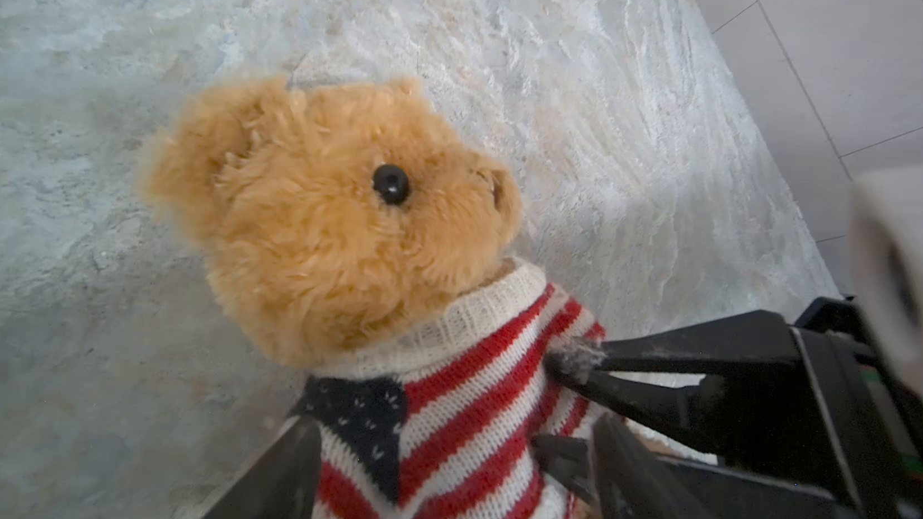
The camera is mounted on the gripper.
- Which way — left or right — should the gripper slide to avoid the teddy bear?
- right
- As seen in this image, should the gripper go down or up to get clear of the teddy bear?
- down
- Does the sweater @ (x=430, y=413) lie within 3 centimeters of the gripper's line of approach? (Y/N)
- Y
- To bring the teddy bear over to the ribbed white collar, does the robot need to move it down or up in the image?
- down
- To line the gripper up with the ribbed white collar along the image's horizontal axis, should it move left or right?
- right
